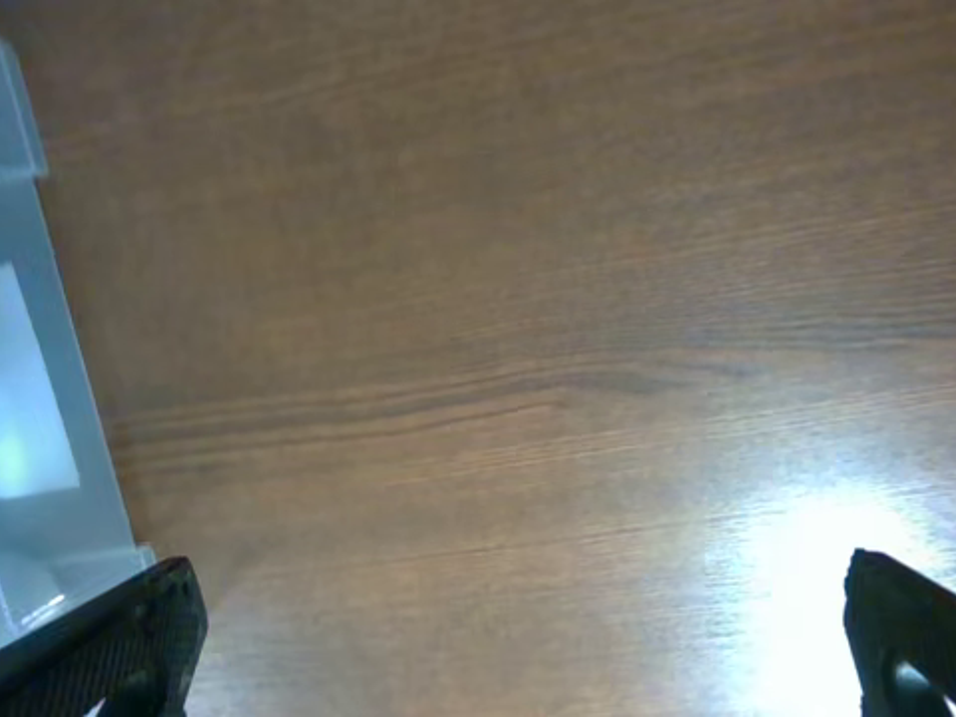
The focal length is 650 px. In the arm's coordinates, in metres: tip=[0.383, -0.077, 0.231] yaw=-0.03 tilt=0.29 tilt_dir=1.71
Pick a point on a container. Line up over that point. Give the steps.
Container: at (2, 518)
Going straight down, the gripper lands at: (533, 357)
Offset right in the picture ≈ -0.297 m
Offset up in the picture ≈ -0.098 m
Picture right, in the arm's axes = (cos(yaw), sin(yaw)) = (cos(-0.03), sin(-0.03)) = (1.000, -0.030)
Picture up, in the arm's axes = (-sin(yaw), cos(yaw)) = (0.030, 1.000)
Move = offset right * picture right + offset up * picture up = -0.297 * (1.000, -0.030) + (-0.098) * (0.030, 1.000) = (-0.300, -0.089) m
Target = tip + move = (0.383, -0.077) + (-0.300, -0.089) = (0.083, -0.166) m
Length of the move = sqrt((-0.300)^2 + (-0.089)^2) = 0.313 m
Already lined up (within 0.02 m)? 0.313 >= 0.02, so no
